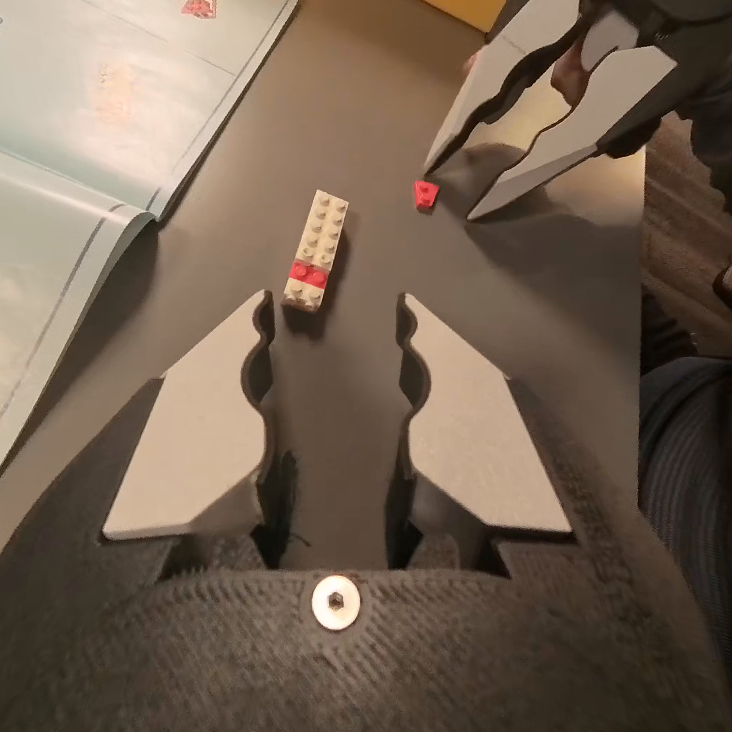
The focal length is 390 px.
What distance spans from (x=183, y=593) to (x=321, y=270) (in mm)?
134

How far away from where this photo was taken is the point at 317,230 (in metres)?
0.167

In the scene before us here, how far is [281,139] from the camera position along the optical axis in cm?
19.1

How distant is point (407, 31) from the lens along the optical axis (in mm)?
260

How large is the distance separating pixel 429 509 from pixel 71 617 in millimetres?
55

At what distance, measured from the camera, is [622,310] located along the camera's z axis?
0.814ft

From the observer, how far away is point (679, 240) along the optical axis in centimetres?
161.0

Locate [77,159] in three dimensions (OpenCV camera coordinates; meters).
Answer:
(-0.119, -0.085, 0.145)

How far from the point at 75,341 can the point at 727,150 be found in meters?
0.366

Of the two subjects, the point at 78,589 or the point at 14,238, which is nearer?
the point at 78,589

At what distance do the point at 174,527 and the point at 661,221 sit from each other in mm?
2056

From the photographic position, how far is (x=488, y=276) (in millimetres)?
215

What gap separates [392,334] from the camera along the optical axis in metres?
0.181

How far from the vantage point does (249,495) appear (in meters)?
0.069

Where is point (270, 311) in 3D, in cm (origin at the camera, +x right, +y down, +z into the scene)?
(-3.2, -1.9, 12.5)

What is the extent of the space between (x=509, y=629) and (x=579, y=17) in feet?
0.797

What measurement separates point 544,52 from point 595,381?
0.168m

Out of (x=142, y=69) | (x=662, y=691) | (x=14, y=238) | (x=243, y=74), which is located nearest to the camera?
(x=662, y=691)

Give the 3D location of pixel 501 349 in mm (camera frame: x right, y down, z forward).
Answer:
(67, -10, 203)

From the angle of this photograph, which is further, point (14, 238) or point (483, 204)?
point (483, 204)

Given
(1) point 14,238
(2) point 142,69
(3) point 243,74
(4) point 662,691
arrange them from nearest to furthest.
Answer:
(4) point 662,691, (1) point 14,238, (2) point 142,69, (3) point 243,74

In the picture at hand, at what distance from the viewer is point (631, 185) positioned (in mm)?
300
